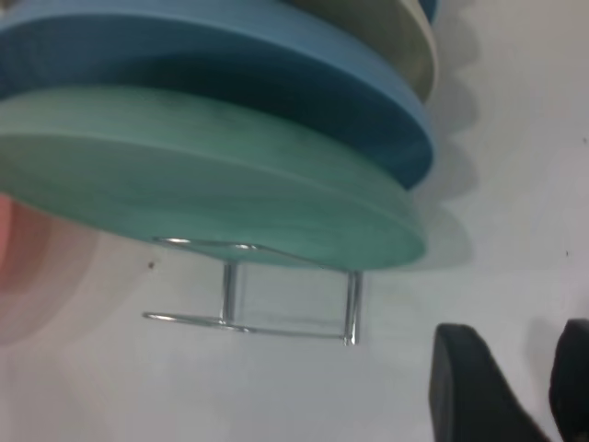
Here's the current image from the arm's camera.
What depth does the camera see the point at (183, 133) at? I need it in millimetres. 161 millimetres
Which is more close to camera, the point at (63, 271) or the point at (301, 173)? the point at (301, 173)
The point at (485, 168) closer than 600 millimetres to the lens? yes
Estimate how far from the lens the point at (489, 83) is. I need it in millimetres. 323 millimetres
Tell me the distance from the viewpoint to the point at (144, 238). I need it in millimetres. 324 millimetres
